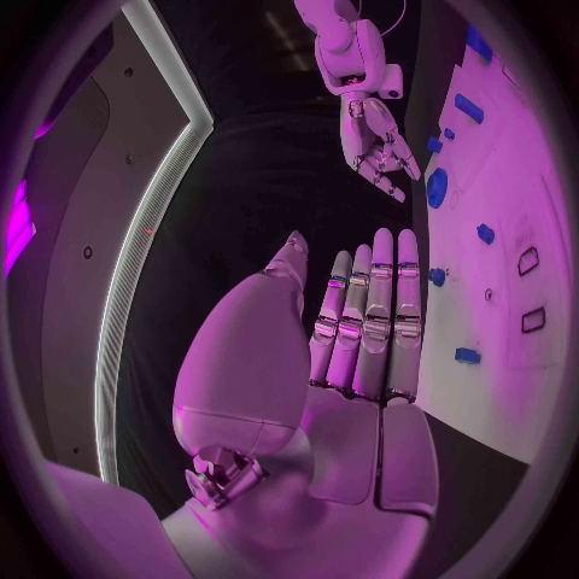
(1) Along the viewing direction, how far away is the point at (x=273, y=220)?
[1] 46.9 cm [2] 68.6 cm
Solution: 2
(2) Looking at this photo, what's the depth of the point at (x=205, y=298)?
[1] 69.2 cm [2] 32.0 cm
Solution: 1
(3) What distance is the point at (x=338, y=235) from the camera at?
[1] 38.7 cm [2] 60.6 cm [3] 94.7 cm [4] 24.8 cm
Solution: 2
